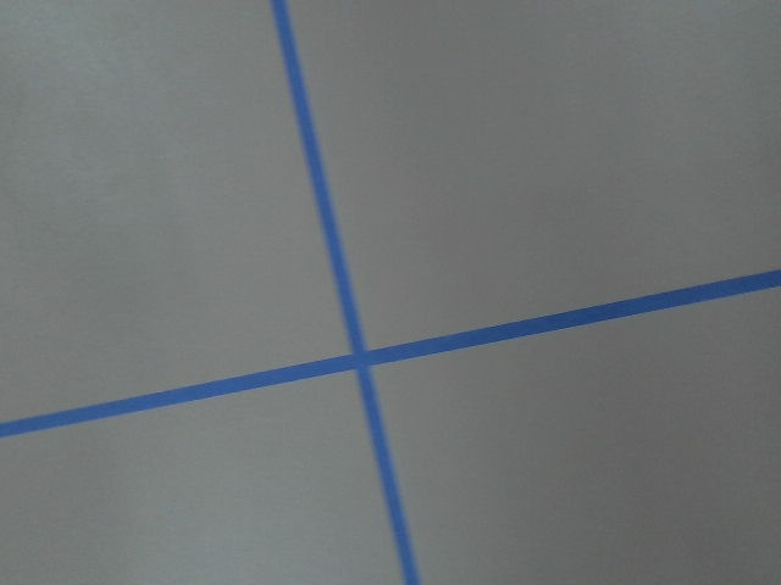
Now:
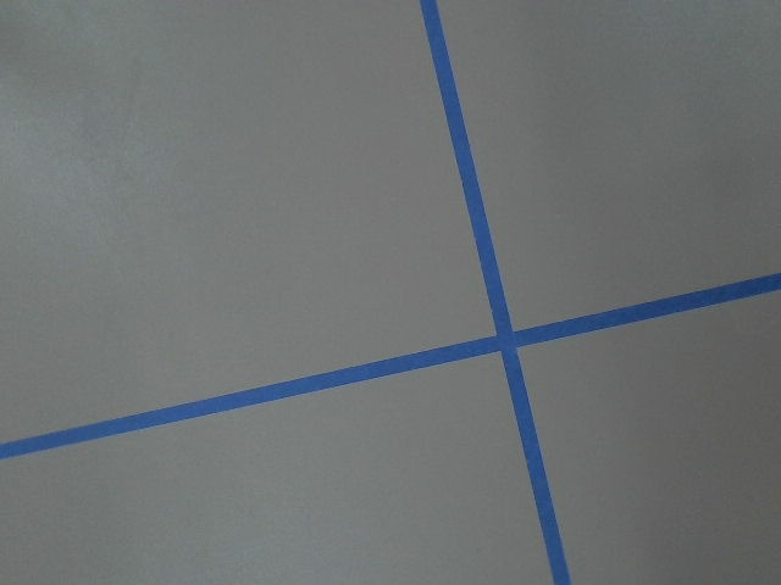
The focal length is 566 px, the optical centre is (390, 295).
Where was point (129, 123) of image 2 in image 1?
[57, 135]
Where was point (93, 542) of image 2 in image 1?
[26, 538]
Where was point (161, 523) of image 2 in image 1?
[89, 521]
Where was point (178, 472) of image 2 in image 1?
[104, 473]
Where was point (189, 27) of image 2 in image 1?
[113, 41]
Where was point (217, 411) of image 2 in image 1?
[140, 415]
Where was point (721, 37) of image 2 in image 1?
[633, 51]
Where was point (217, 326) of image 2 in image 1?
[140, 333]
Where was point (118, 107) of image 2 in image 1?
[46, 120]
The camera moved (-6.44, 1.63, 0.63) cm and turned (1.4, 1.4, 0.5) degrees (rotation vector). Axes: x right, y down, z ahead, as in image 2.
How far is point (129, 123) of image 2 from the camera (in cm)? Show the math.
Match in image 1: (57, 135)
Lens distortion: small
Corrected for the turn = (57, 135) rotated by (-1.4, -1.4, -0.5) degrees = (39, 151)
Disparity in x = 39 - 129 = -90 px
Pixels from centre = 39 - 390 = -351 px
Depth = (focal length * move right - pixels from centre * move ahead) / disparity = (566 * (-6.44) - (-351) * 0.63) / (-90) = (-3645.04 - (-221.13)) / (-90) = -3423.91 / (-90) = 38.0 cm
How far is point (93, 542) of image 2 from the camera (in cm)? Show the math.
Match in image 1: (26, 538)
Lens distortion: small
Corrected for the turn = (26, 538) rotated by (-1.4, -1.4, -0.5) degrees = (4, 562)
Disparity in x = 4 - 93 = -89 px
Pixels from centre = 4 - 390 = -386 px
Depth = (focal length * move right - pixels from centre * move ahead) / disparity = (566 * (-6.44) - (-386) * 0.63) / (-89) = (-3645.04 - (-243.18)) / (-89) = -3401.86 / (-89) = 38.2 cm
